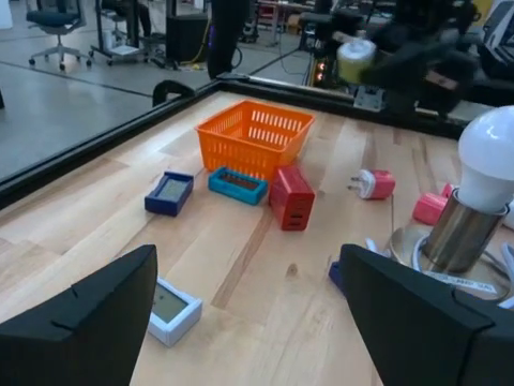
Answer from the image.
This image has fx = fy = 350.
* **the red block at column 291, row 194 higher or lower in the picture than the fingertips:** higher
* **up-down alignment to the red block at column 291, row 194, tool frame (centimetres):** down: 5.5
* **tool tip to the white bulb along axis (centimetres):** 13.7
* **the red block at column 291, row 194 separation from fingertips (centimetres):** 22.8
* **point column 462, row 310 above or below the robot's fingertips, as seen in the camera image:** below
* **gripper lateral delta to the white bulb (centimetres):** right: 18.7
